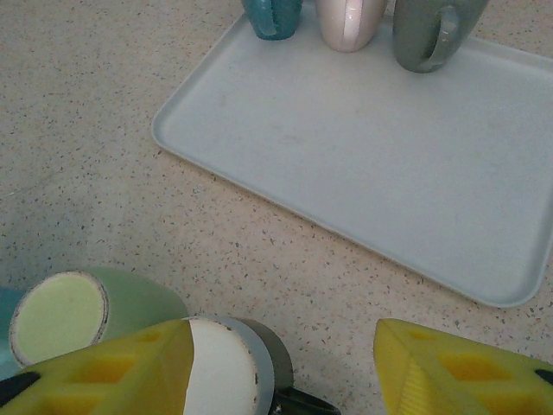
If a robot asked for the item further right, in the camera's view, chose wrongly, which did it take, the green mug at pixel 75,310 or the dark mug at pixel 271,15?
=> the green mug
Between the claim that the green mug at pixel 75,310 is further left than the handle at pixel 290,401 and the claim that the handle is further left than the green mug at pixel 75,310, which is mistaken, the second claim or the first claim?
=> the second claim
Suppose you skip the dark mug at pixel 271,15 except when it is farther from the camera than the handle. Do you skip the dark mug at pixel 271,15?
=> no
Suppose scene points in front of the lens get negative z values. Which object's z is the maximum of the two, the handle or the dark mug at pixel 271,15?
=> the handle
